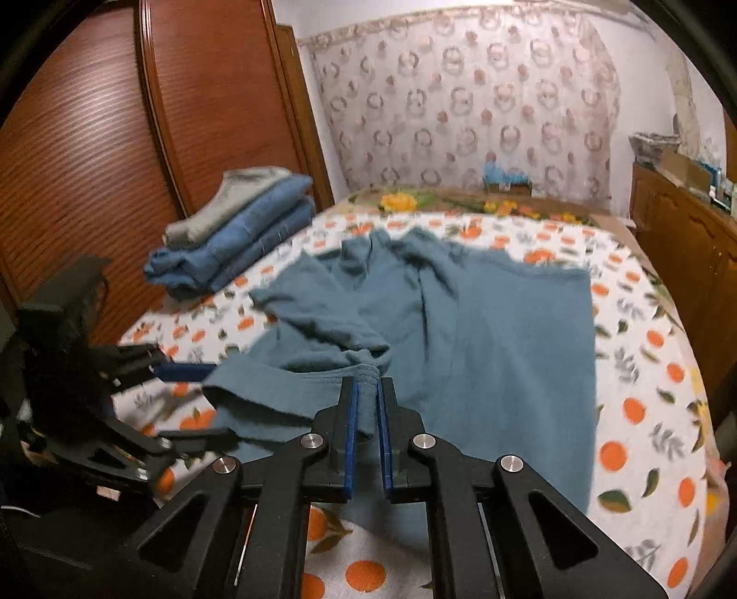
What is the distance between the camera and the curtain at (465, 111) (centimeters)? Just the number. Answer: 154.6
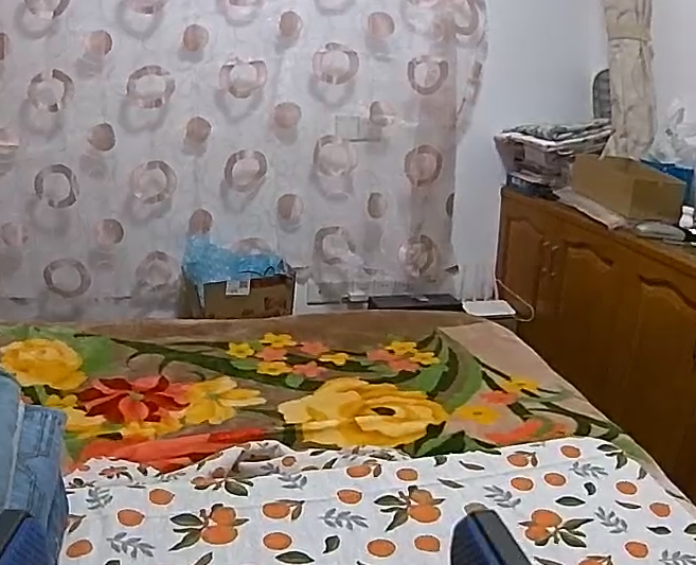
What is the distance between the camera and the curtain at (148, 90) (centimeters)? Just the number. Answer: 199.1
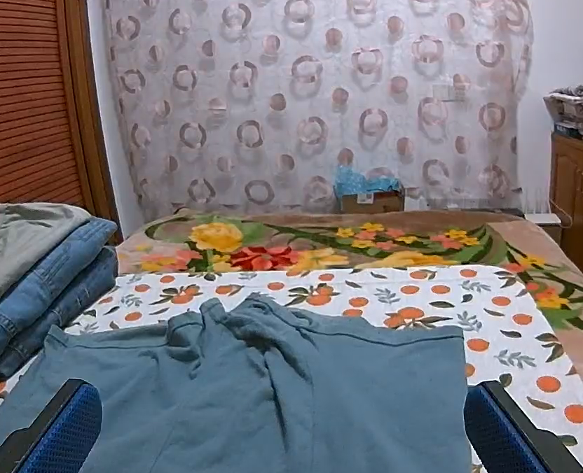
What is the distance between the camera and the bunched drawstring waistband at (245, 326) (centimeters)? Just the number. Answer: 40.5
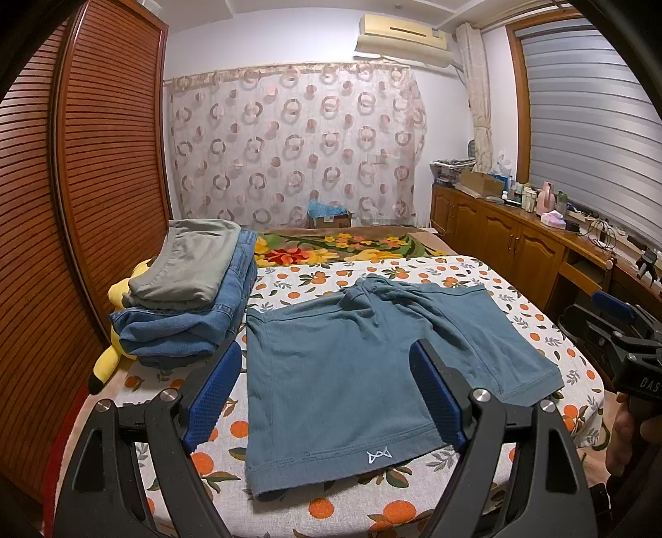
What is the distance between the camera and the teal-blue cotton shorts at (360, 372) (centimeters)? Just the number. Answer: 27.1
